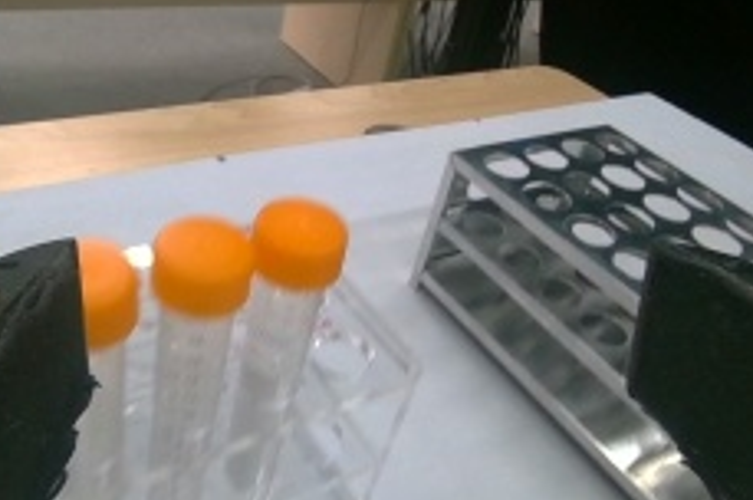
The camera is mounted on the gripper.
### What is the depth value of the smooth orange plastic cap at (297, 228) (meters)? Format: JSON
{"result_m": 0.155}

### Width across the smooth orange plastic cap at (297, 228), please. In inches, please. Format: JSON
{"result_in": 0.8}

